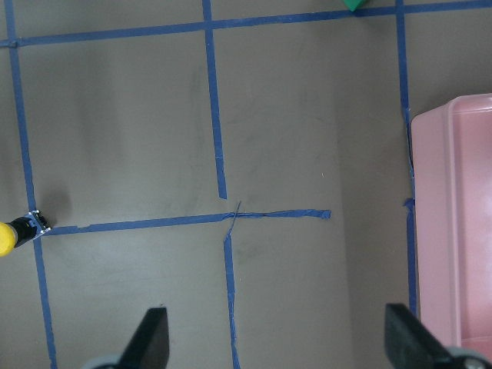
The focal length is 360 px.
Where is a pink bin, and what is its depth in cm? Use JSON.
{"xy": [451, 134], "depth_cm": 35.3}
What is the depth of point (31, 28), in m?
0.43
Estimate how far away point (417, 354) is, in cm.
11.7
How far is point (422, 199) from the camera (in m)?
0.43
